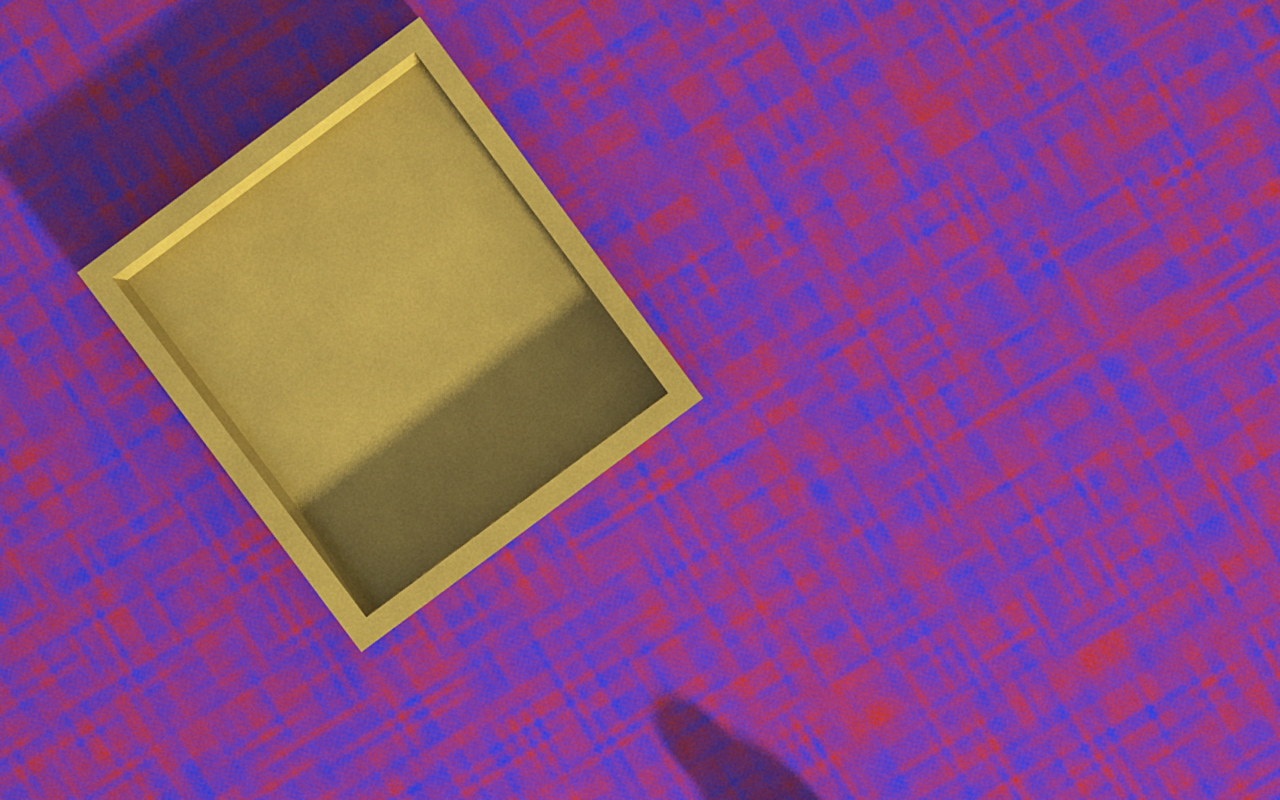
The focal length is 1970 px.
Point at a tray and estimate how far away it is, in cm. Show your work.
Location: (390, 334)
Edges: (249, 145), (532, 524)
Span in the image = √((532 − 249)² + (524 − 145)²) = 473 px
True span ≈ 11.2 cm
Distance from the camera = focal length × true span ÷ span in the image = 1970 × 11.2 ÷ 473 = 46.6 cm
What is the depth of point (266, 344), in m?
0.484
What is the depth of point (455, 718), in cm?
48.9
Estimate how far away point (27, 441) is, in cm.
48.7
